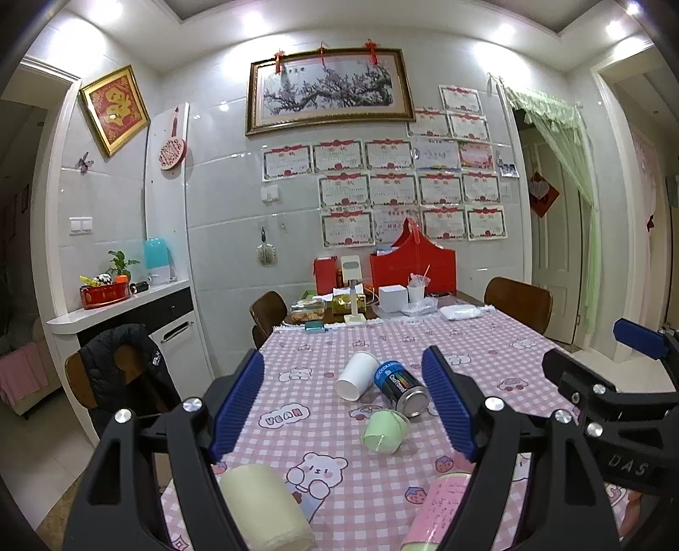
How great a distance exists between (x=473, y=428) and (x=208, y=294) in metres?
1.628

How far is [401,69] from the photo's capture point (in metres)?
1.169

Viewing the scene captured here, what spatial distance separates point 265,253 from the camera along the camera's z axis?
4.610ft

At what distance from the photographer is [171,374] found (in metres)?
1.107

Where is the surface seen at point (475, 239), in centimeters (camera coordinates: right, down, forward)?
(78.2, -25.8, 136.8)

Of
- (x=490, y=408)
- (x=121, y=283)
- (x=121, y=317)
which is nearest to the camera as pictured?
(x=490, y=408)

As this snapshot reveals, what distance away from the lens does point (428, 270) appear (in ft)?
3.887

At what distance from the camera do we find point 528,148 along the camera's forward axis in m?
1.749

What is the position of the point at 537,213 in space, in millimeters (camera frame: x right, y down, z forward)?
(1813, -655, 1864)

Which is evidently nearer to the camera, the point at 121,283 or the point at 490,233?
the point at 121,283

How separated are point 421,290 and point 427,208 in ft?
1.885

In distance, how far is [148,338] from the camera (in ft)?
2.643

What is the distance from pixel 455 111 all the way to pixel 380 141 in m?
0.557

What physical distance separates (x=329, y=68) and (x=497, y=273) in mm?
1617

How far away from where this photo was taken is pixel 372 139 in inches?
50.58

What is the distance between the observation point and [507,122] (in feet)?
4.018

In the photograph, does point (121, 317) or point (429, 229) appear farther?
point (429, 229)
